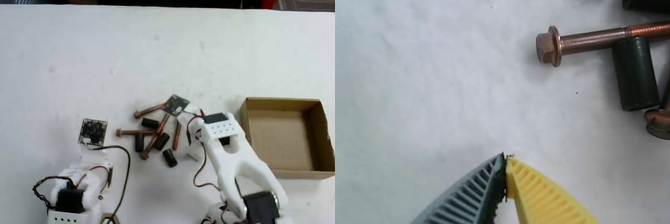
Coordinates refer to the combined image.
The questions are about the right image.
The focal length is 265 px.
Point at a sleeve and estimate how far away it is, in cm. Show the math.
Location: (636, 72)
Opposite edges: (628, 39), (641, 109)
Span in pixels = √((641 - 628)² + (109 - 39)²) = 71 px
Actual span ≈ 4.1 cm
Depth = focal length × actual span / span in pixels = 265 × 4.1 / 71 = 15.3 cm
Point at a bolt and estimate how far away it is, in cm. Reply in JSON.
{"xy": [603, 36], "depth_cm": 15.5}
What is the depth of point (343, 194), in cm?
15.6
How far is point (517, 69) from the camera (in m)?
0.163
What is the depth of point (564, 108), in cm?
15.7
